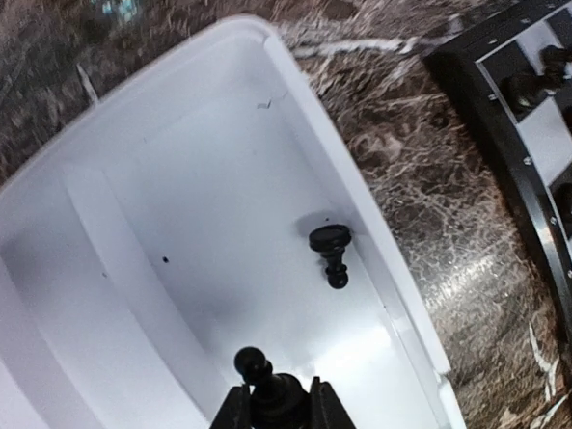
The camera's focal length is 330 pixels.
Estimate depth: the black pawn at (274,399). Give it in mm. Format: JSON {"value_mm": 81}
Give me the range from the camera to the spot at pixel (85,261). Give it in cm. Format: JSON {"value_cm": 12.8}
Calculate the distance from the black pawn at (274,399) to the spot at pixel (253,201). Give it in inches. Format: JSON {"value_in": 2.9}
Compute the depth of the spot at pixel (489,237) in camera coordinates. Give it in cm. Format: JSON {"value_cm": 13.6}
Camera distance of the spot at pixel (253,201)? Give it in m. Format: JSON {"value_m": 0.128}
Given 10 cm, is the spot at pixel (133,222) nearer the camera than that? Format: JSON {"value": false}
